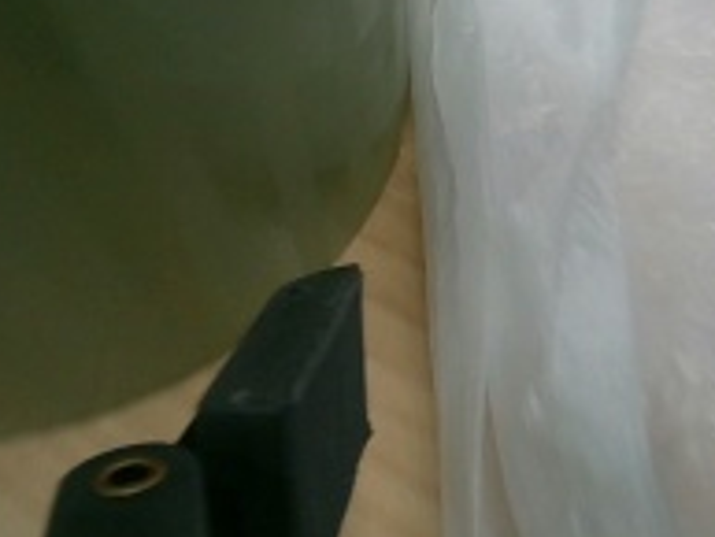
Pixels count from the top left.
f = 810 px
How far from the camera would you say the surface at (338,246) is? 16.6 centimetres.
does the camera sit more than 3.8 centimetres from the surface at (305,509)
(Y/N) Y.
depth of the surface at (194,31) 11.1 centimetres.
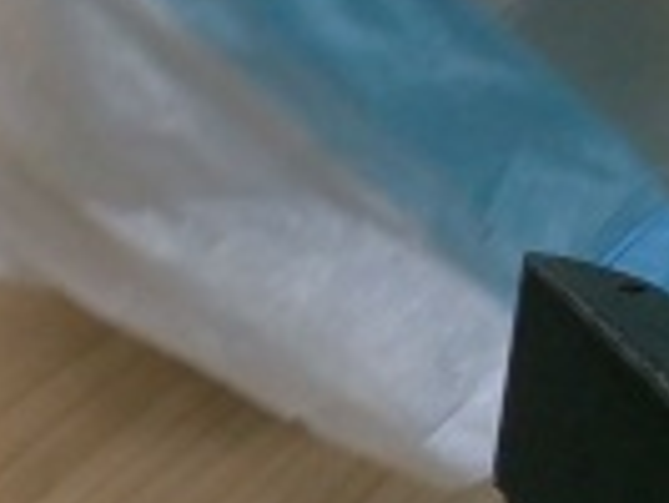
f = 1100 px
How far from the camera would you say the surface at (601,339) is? 9.8 centimetres.
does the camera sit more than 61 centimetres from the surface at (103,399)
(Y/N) N.
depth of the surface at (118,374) 27.0 centimetres.
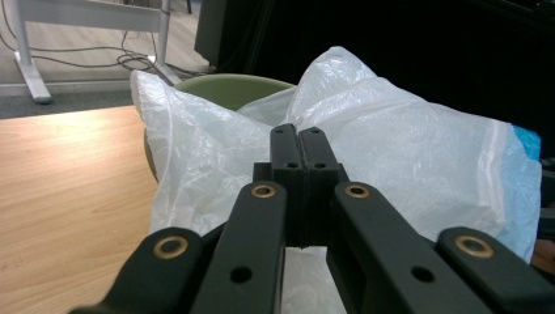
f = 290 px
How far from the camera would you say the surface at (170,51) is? 232.1 centimetres.
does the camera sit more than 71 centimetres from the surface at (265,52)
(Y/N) Y.
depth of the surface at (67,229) 30.3 centimetres.
